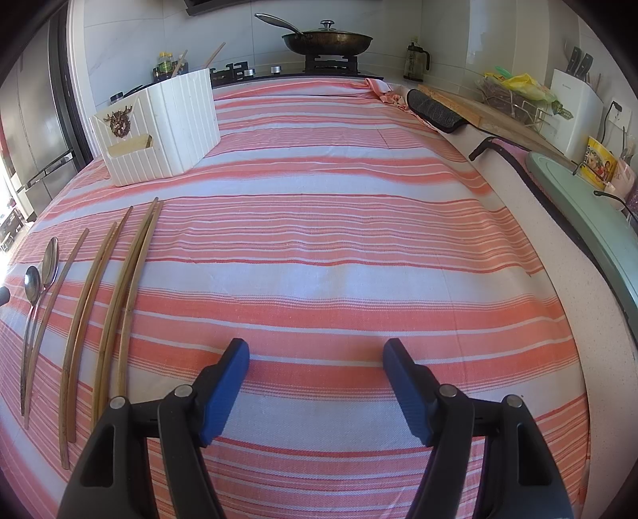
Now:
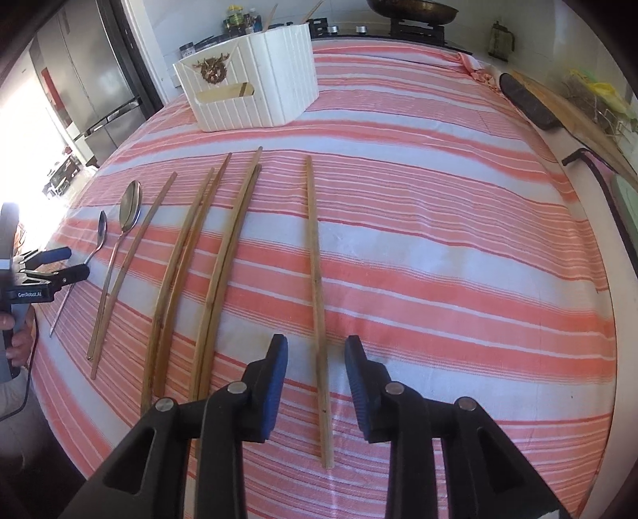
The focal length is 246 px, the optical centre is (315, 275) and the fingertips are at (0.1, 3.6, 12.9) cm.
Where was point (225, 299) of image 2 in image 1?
[115, 346]
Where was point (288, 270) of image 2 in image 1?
[164, 314]
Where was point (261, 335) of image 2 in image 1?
[143, 379]
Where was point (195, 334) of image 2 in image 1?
[92, 381]
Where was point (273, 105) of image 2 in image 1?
[170, 154]
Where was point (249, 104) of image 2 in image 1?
[151, 155]
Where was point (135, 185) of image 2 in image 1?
[54, 242]
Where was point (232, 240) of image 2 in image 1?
[121, 290]
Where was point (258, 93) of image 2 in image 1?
[156, 143]
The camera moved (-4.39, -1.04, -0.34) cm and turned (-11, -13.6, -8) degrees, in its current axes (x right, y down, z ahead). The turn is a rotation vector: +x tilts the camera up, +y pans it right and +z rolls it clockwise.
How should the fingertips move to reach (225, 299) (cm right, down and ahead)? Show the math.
In image 1: (115, 346)
Lens distortion: too large to triangulate
Depth ≈ 14.9 cm
Right of the camera ≈ -5.7 cm
Down from the camera ≈ 1.5 cm
From the fingertips = (right, down, depth) - fingertips = (-5.7, 1.5, 14.9) - (0.1, 3.6, 12.9) = (-5.8, -2.1, 2.0) cm
Is that point where the fingertips would close? no
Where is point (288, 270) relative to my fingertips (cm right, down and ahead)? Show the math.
In image 1: (164, 314)
Lens distortion: too large to triangulate
Depth ≈ 15.4 cm
Right of the camera = (x - centre x) · depth / focal length = (288 - 315) · 15.4 / 246 = -1.7 cm
Down from the camera = (y - centre y) · depth / focal length = (270 - 275) · 15.4 / 246 = -0.3 cm
From the fingertips = (right, down, depth) - fingertips = (-1.7, -0.3, 15.4) - (0.1, 3.6, 12.9) = (-1.8, -3.9, 2.5) cm
Is that point where the fingertips would close? no
